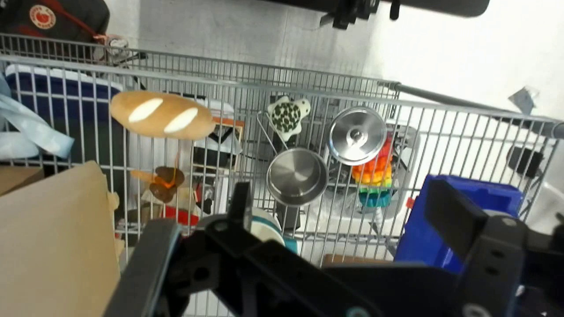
### Compare point (526, 233) with the spotted turtle toy at (287, 116): which one is closer to the camera?
point (526, 233)

### depth check: point (188, 290) beyond point (140, 22)? True or false?
false

### Estimate, in the real 3D scene, the distance from point (140, 22) to point (427, 304). Measure in centimeters.
123.2 cm

### Let me know the depth of point (147, 22). Measure in centimeters.
108.8 cm

